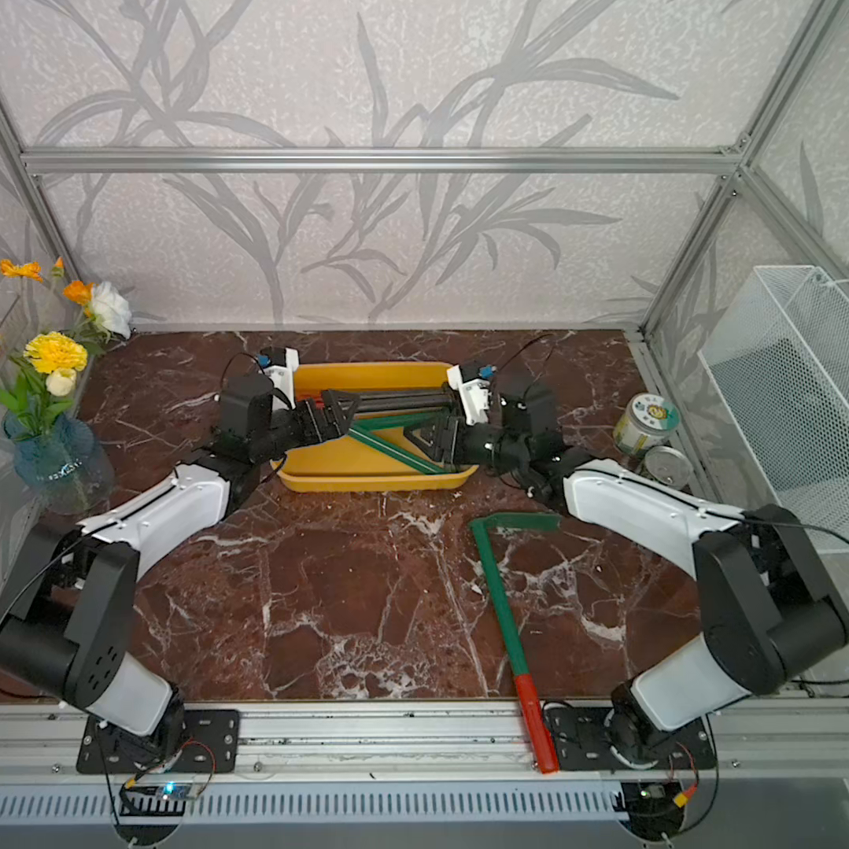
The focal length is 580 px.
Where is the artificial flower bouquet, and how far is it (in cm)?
(57, 350), 77.2 cm
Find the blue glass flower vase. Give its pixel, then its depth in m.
(60, 464), 0.881 m
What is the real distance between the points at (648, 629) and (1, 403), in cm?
100.8
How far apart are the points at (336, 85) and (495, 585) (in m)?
0.80
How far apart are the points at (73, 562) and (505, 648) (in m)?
0.60
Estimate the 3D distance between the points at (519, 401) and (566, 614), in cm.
37.7
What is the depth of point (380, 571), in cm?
90.3
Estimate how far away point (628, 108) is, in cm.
92.4
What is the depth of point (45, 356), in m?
0.76
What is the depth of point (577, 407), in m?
1.10
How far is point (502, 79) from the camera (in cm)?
88.9
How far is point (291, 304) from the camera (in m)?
1.24
